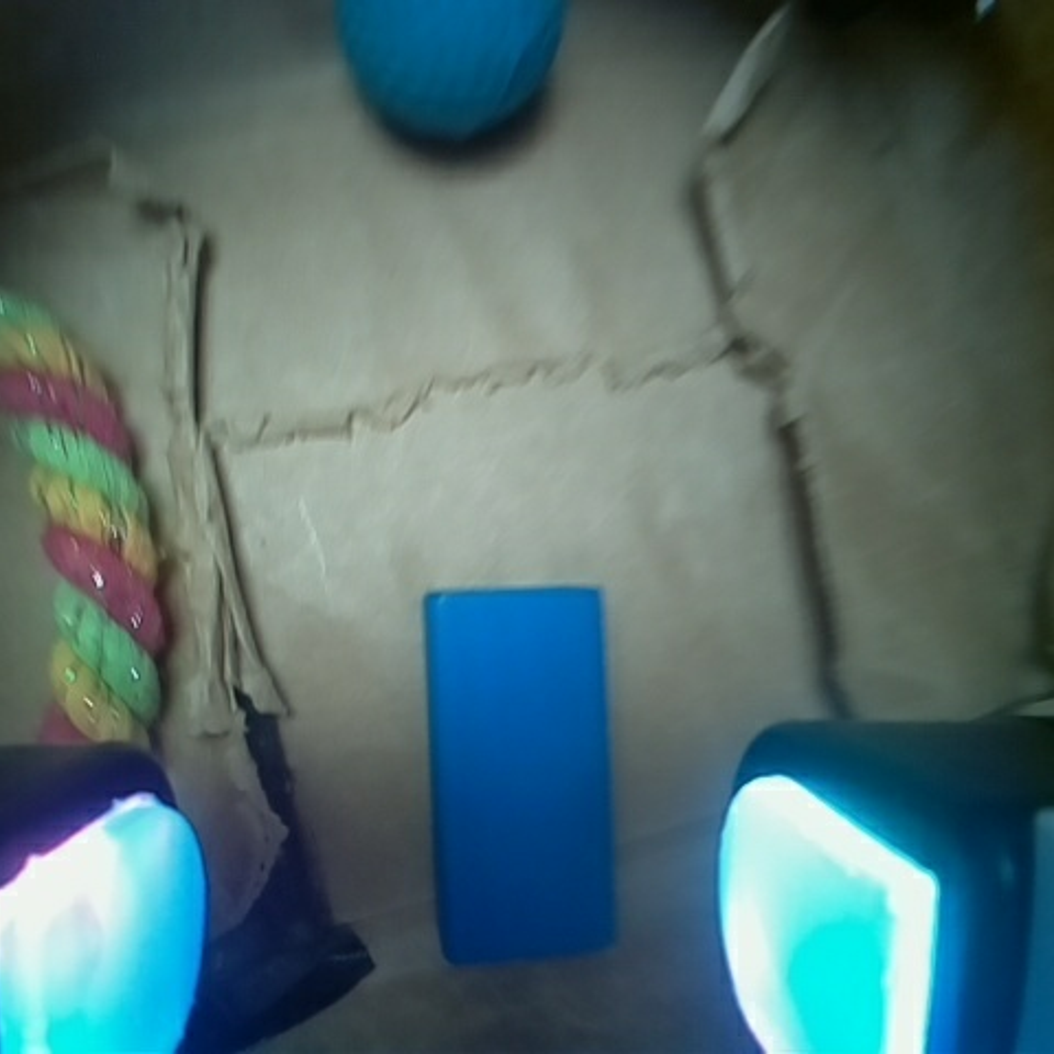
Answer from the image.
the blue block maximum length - 6 centimetres
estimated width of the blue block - 3 centimetres
